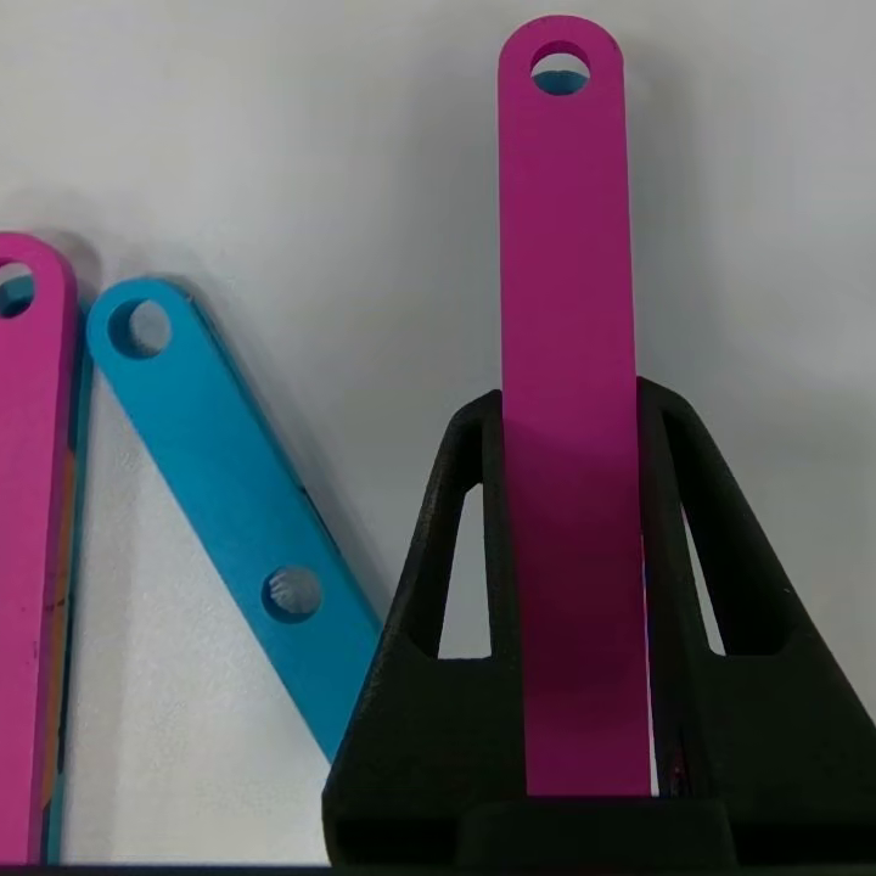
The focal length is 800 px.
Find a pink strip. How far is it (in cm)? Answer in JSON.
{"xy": [566, 403], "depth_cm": 11.8}
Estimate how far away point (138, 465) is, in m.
0.14
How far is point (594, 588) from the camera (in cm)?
11.6
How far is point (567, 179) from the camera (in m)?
0.12
